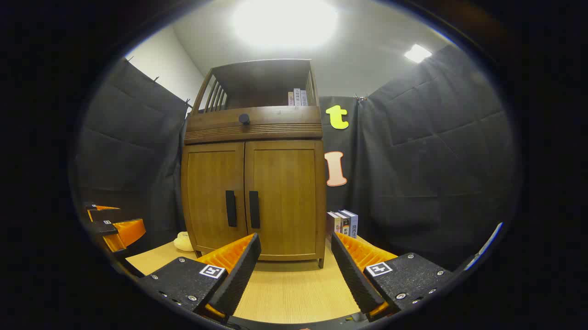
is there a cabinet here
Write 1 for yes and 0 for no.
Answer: 1
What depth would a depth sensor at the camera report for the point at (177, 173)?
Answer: 106.7 centimetres
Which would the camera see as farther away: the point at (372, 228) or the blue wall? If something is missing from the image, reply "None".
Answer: None
